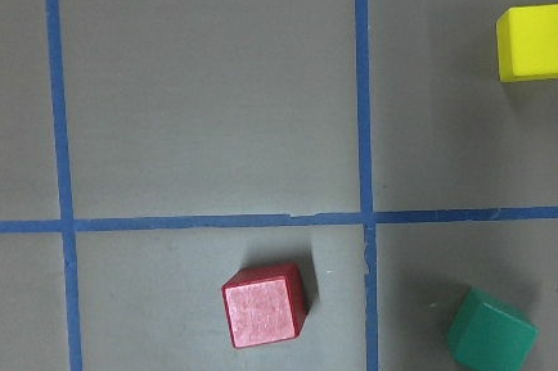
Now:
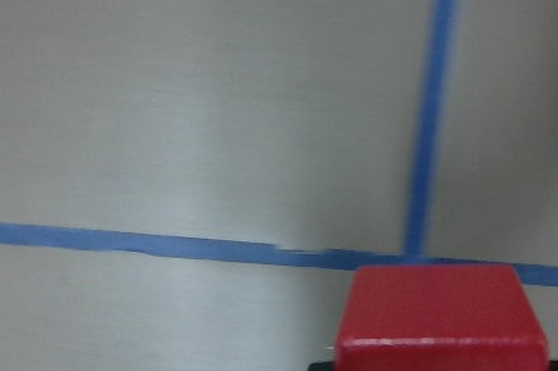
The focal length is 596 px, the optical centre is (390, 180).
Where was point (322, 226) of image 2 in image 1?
[312, 202]
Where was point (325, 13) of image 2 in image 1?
[302, 86]
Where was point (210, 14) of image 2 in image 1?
[241, 93]
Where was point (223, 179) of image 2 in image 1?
[255, 181]
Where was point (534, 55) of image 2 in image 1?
[416, 95]
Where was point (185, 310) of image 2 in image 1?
[240, 259]
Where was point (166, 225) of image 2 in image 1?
[226, 211]
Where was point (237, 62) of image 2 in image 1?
[257, 117]
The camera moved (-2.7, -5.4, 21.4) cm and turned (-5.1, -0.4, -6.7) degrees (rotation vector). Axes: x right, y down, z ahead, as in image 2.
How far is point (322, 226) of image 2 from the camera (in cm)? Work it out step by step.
Same point in image 1: (312, 202)
Lens distortion: small
Without the rotation = (312, 202) rotated by (5.1, 0.4, 6.7) degrees = (317, 140)
Shift in y = 140 - 226 = -86 px
Pixels from centre = 140 - 180 = -40 px
Depth = (focal length · move down - pixels from centre · move ahead) / shift = (596 · (-5.4) - (-40) · 21.4) / (-86) = (-3218.4 - (-856)) / (-86) = -2362.4 / (-86) = 27.5 cm
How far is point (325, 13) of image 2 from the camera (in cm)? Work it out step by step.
Same point in image 1: (302, 86)
Lens distortion: small
Without the rotation = (302, 86) rotated by (5.1, 0.4, 6.7) degrees = (320, 21)
Shift in y = 21 - 13 = 8 px, too small to triangulate
Depth by eye ≈ 25.5 cm
